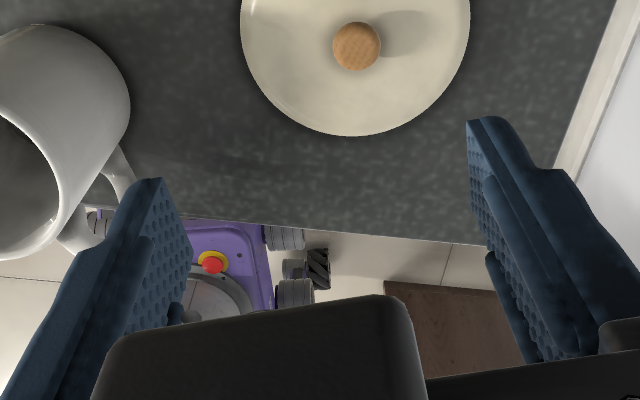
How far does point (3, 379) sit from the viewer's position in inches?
63.99

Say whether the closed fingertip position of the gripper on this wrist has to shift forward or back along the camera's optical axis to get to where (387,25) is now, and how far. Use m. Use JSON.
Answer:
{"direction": "forward", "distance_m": 0.099}

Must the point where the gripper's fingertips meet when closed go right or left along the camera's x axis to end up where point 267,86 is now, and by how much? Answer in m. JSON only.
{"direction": "left", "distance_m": 0.026}

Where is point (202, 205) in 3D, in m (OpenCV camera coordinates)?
(-0.072, 0.003, 0.342)

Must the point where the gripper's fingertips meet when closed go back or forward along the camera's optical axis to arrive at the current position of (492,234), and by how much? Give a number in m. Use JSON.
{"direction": "back", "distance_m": 0.024}

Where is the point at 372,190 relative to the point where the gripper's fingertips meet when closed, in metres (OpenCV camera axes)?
(0.031, -0.003, 0.177)

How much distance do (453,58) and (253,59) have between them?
0.097 meters

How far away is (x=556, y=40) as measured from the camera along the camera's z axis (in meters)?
0.286

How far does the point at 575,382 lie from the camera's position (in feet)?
0.222

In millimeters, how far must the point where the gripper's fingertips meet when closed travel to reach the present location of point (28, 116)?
127

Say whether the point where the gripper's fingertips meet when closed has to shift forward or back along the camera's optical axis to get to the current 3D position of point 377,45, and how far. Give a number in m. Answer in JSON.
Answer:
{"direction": "forward", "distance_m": 0.088}

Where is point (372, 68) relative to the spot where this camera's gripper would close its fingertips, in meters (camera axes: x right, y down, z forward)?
(0.025, -0.060, 0.110)

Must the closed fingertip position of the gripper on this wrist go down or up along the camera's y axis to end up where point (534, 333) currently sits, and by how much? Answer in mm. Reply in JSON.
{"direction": "down", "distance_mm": 29}

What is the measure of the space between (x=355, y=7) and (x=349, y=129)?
63mm

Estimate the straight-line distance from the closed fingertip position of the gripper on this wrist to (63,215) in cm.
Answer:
12.9

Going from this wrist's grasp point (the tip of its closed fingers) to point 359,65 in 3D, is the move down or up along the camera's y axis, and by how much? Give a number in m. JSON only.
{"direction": "up", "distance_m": 0.057}

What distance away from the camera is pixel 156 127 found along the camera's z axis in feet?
1.032

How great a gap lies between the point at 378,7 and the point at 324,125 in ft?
0.214

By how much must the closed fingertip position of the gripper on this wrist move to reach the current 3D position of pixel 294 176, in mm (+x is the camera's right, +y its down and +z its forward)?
(-15, -11, 172)

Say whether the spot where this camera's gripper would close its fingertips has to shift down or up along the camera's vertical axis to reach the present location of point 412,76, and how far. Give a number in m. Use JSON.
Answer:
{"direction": "up", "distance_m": 0.057}
